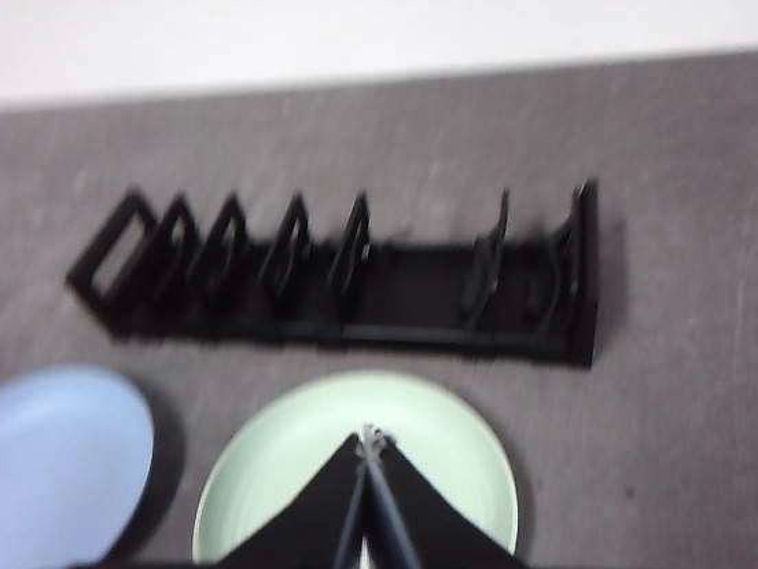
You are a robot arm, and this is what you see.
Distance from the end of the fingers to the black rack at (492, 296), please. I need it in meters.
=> 0.350 m
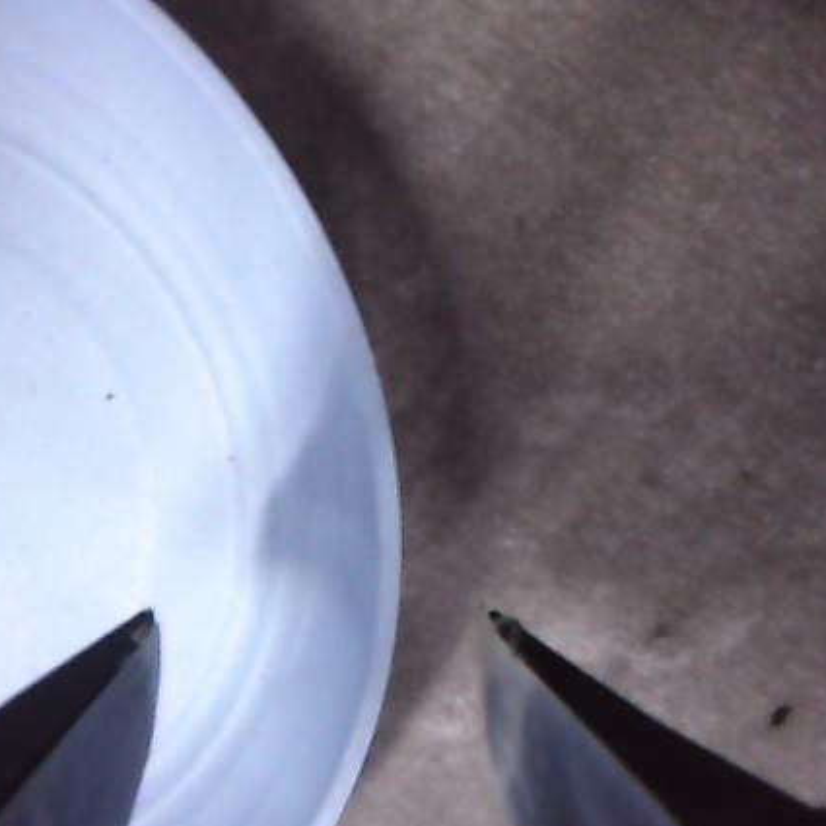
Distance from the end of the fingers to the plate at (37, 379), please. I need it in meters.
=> 0.067 m
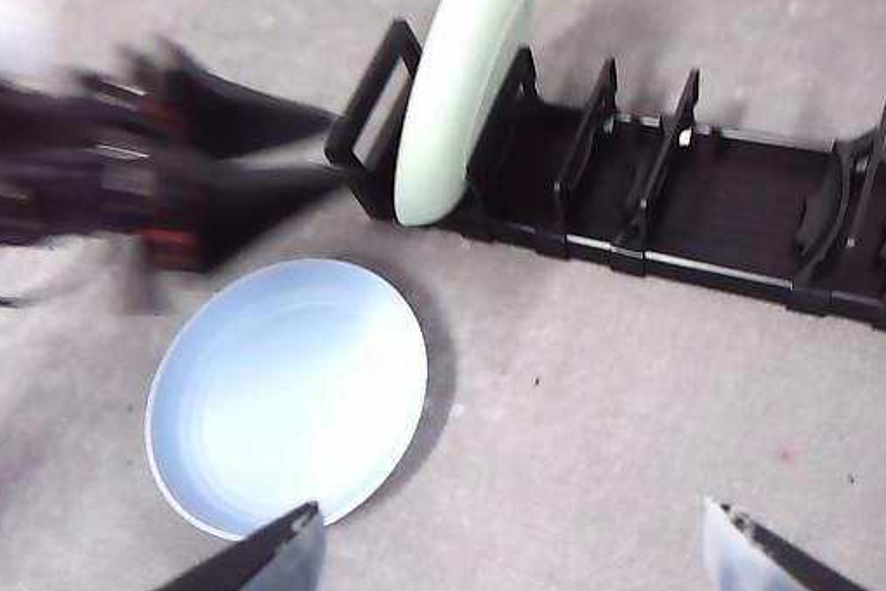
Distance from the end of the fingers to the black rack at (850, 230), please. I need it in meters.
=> 0.382 m
